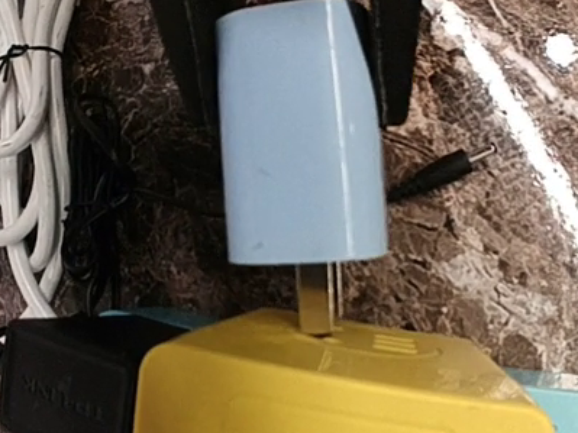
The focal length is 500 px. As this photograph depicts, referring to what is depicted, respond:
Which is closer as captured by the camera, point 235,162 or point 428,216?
point 235,162

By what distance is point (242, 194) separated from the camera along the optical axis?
0.077m

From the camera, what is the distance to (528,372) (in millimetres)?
131

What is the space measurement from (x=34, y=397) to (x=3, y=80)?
0.128 m

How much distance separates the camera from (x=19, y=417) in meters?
0.091

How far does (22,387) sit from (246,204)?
2.56 inches

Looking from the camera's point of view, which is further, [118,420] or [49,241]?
[49,241]

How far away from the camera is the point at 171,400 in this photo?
0.216 feet

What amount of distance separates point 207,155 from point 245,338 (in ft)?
0.339

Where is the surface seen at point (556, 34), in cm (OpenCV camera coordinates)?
(9.4, -6.4, 14.9)

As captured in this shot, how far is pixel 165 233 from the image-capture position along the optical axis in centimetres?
17.2

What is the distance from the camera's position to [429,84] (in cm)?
15.7

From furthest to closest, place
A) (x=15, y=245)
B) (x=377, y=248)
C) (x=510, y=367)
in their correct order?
(x=15, y=245)
(x=510, y=367)
(x=377, y=248)

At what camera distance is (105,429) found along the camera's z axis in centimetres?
8.4

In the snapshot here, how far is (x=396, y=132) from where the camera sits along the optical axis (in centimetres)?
15.8

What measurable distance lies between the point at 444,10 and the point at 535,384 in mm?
125

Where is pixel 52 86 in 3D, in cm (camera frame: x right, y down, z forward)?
(-8.7, -4.9, 16.6)

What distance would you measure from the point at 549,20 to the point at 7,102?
199 millimetres

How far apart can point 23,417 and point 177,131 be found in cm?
11.5

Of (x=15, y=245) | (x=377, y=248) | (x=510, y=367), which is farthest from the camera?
(x=15, y=245)

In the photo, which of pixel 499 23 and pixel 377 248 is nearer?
pixel 377 248

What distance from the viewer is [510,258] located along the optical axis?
0.471ft

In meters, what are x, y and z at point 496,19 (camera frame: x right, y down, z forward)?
(0.072, -0.069, 0.155)
